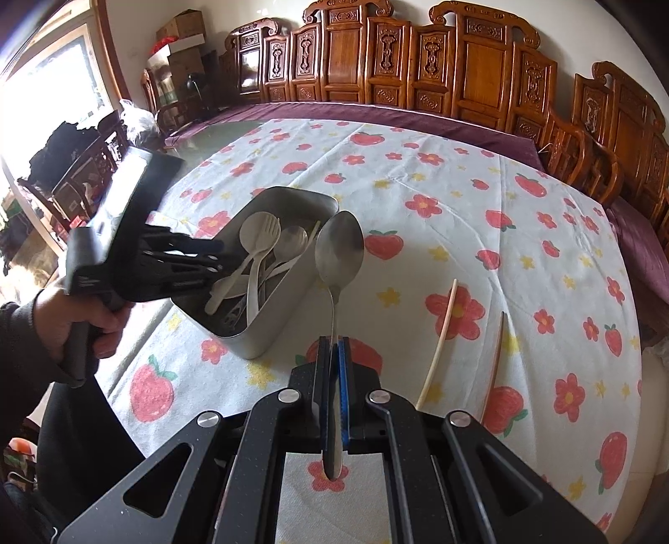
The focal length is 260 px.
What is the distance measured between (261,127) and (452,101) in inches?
33.70

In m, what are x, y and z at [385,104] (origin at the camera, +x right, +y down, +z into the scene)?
(0.261, -0.883, 1.039)

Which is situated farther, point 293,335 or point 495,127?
point 495,127

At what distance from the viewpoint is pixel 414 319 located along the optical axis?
255 mm

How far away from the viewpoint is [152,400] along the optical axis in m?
0.220

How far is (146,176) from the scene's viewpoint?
0.396ft

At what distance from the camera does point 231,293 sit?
27.5 centimetres

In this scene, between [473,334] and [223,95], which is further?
[223,95]

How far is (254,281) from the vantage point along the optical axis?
270 millimetres

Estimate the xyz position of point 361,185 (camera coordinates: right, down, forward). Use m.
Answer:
(0.048, -0.161, 0.405)

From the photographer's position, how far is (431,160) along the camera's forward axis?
1.457 ft

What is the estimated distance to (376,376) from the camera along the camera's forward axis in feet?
0.312

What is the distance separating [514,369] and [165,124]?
6.587 feet

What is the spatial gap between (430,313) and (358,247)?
0.151 meters

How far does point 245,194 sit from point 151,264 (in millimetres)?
314

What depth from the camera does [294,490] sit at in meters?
0.167

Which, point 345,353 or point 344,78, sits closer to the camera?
point 345,353
